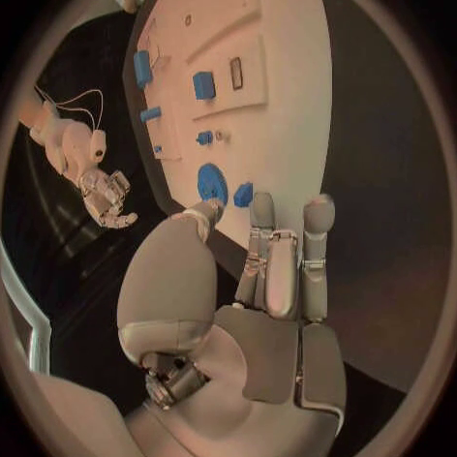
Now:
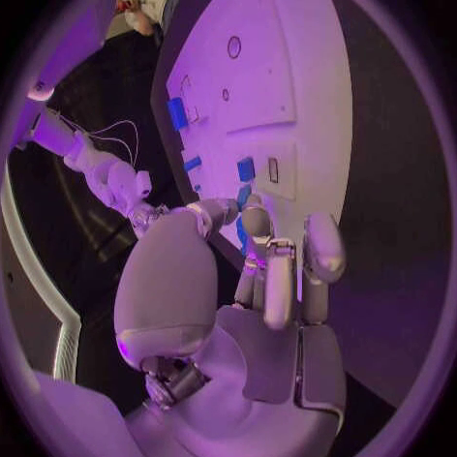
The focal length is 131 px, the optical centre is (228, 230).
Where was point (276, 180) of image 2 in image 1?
[240, 85]
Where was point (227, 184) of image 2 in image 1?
[186, 127]
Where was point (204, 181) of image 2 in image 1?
[164, 137]
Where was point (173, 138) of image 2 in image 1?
[139, 104]
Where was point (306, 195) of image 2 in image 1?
[280, 93]
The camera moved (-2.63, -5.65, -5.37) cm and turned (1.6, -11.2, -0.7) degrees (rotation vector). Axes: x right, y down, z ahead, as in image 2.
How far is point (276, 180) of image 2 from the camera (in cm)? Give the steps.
In image 1: (240, 85)
Lens distortion: too large to triangulate
Depth ≈ 14.3 cm
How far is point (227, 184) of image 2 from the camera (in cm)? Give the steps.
In image 1: (186, 127)
Lens distortion: too large to triangulate
Depth ≈ 24.3 cm
